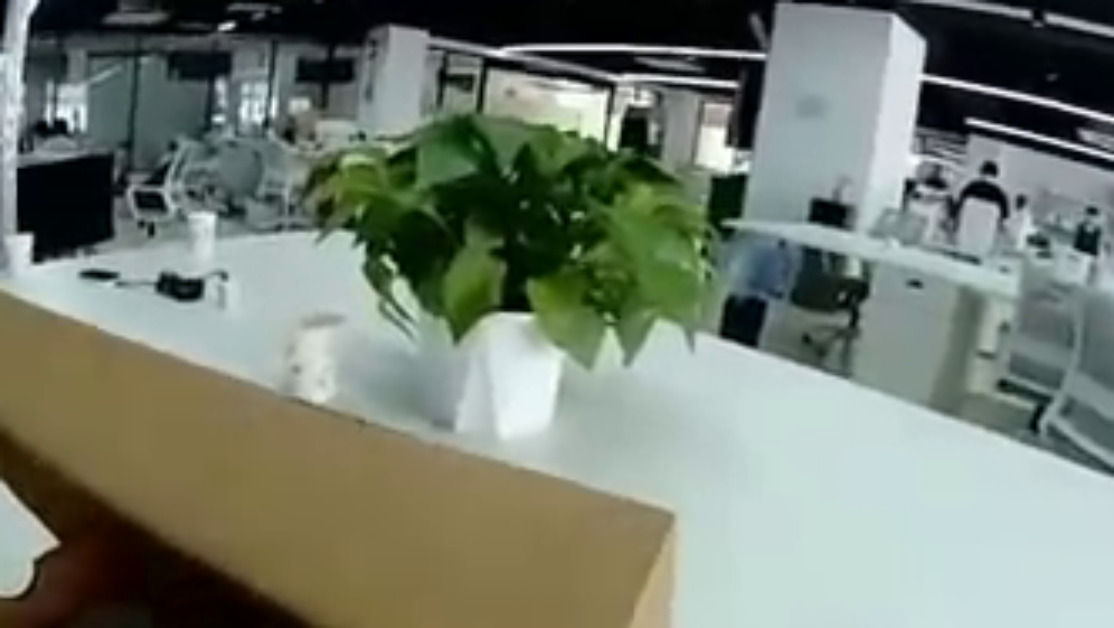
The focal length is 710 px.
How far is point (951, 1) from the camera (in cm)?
420.3
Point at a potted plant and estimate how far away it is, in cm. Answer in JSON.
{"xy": [498, 277], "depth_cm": 52.7}
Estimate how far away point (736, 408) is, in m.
0.844
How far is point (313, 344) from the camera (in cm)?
66.1
